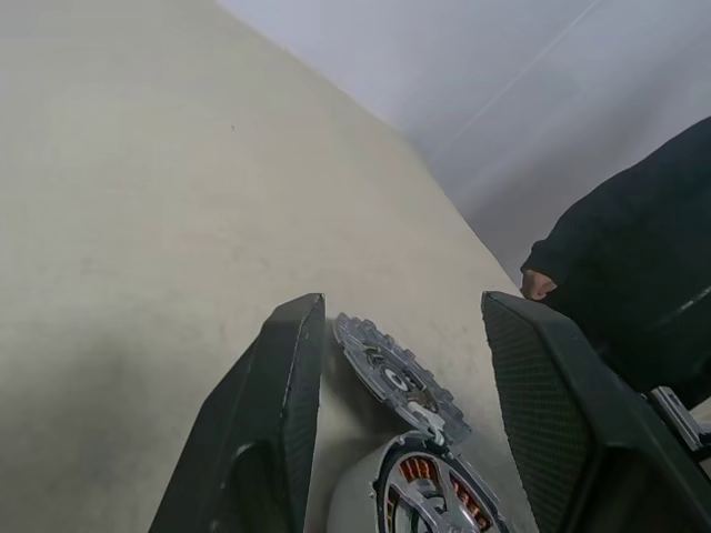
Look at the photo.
> What's the depth of point [280, 255] in this frame?
Approximately 26.9 centimetres.
> In this photo, does point [413, 511] lie less than 40 centimetres from the point the shot was taken from?
Yes.
> Depth estimate for point [286, 470], please.
Approximately 6.4 centimetres.
> From this vantage point, how far off is point [104, 421]?
Approximately 13.0 centimetres.
> Is point [492, 101] more distant from the camera than 50 centimetres?
Yes.
> How much more distant than point [284, 202] is point [667, 228]?
Approximately 53.9 centimetres.
> Distance from point [104, 421] to point [286, 470]?
Approximately 9.4 centimetres.
